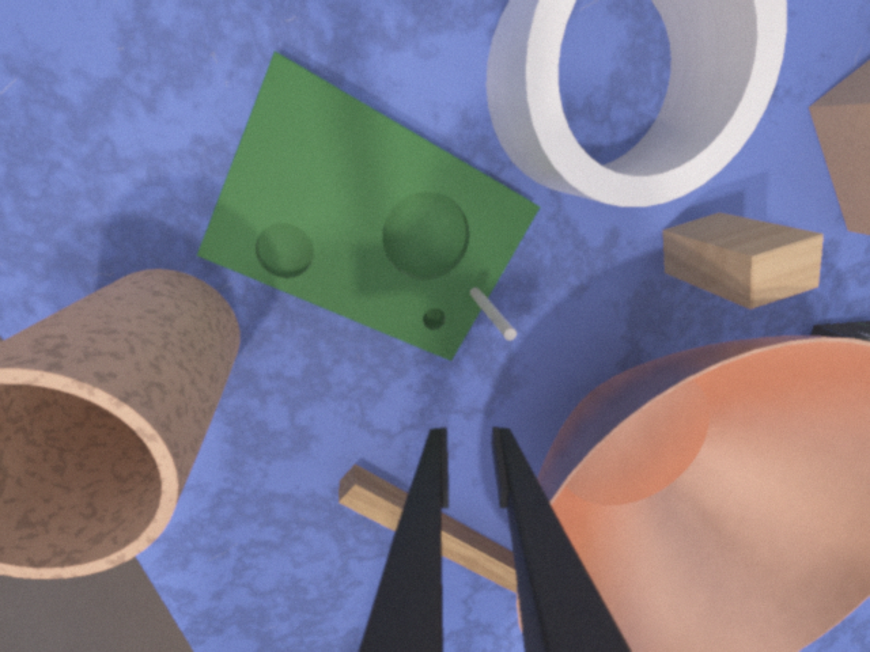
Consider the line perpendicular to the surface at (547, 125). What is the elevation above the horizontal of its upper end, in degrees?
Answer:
90°
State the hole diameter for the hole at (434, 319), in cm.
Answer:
1.1 cm
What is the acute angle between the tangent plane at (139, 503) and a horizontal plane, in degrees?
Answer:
89°
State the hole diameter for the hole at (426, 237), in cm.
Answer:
4.0 cm
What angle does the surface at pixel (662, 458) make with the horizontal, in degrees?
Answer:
0°
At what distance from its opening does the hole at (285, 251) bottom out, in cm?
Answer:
0.6 cm
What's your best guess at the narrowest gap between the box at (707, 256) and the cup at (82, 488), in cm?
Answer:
21.5 cm
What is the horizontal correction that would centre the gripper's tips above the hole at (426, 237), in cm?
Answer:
4.8 cm
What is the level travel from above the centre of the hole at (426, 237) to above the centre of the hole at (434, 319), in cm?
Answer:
4.0 cm
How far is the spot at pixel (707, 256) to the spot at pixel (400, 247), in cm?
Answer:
14.2 cm
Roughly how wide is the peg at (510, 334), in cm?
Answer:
0.5 cm
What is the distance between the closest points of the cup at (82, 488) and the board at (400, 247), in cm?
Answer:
1.3 cm
